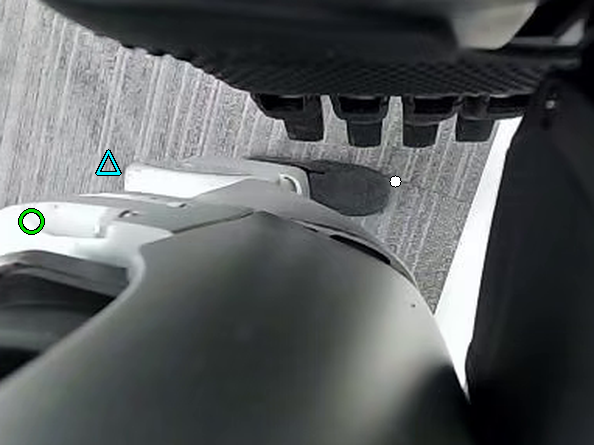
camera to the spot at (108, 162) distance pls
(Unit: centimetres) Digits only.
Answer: 67
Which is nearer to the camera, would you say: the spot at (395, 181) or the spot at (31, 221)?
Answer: spot at (31, 221)
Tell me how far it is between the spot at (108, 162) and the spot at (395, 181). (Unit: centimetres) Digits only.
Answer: 39
